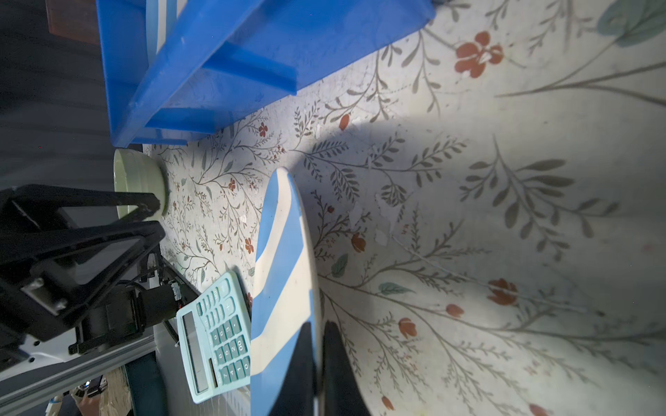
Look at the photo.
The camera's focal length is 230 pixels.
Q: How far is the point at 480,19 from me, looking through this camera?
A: 10.7 centimetres, roughly.
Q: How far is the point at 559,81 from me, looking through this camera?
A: 9.2 centimetres, roughly.
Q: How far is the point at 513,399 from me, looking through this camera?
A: 11.0 centimetres, roughly.
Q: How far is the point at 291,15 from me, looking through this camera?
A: 10.2 centimetres, roughly.
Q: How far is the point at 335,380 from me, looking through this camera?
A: 6.5 centimetres, roughly.
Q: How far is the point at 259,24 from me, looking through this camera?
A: 10.4 centimetres, roughly.
